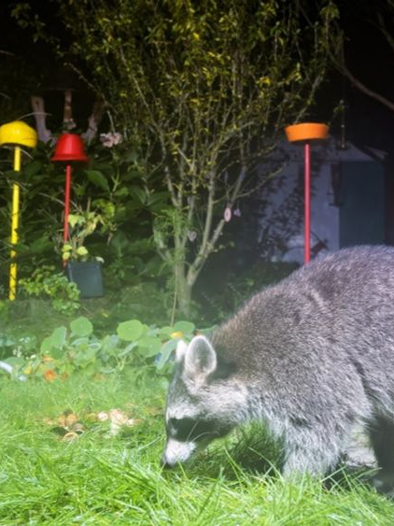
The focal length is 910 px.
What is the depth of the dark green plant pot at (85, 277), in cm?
594.5
